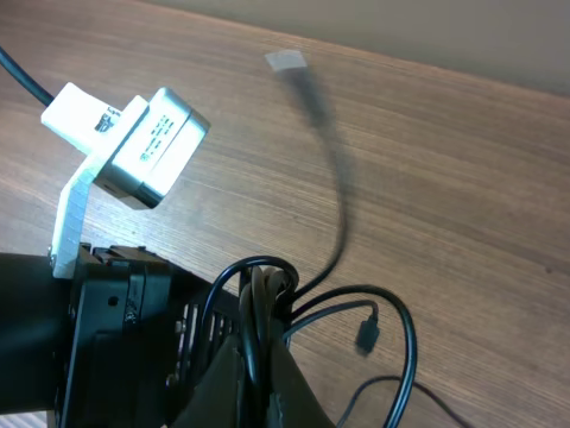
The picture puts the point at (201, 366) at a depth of 15cm.
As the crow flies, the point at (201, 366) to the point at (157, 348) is 2cm.
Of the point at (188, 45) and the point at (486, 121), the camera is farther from the point at (188, 45).
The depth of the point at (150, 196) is 14cm.
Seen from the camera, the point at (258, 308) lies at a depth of 10cm.
